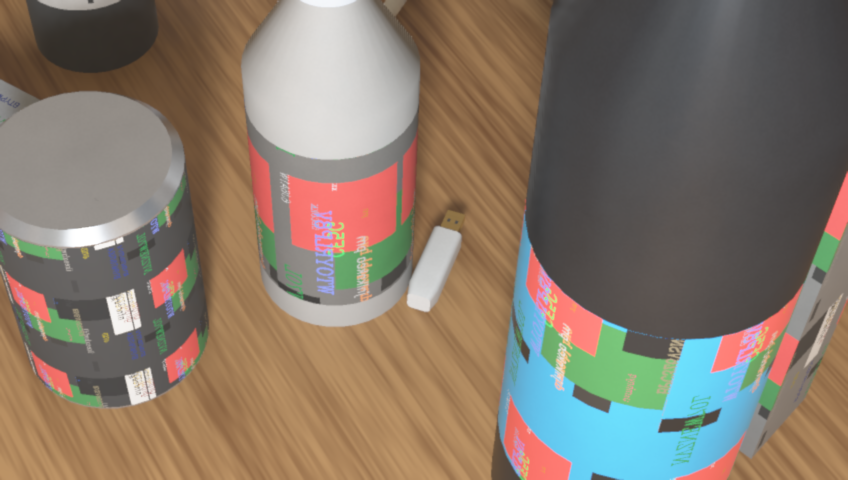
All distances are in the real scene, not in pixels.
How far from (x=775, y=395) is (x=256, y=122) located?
0.21 metres

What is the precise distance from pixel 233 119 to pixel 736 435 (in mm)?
301

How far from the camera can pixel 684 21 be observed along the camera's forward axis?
0.34 meters

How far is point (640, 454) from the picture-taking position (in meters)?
0.46

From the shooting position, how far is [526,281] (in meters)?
0.44

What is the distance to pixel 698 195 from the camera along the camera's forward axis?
362mm

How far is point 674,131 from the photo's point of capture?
1.148ft

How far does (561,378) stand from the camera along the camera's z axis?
0.45 m

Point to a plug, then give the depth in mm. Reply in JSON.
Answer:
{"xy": [436, 262], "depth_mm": 606}

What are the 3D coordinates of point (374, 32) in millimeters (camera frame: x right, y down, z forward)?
(-17, -72, 501)

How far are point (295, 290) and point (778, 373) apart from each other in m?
0.19

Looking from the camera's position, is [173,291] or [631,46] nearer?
[631,46]

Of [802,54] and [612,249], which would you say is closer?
[802,54]

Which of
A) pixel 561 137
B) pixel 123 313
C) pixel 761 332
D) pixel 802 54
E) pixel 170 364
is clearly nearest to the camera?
pixel 802 54

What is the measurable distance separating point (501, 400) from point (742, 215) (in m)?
0.17

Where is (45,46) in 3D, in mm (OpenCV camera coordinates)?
(-181, -92, 685)

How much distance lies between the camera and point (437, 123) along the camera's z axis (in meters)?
0.67

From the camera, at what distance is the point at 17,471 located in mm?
551
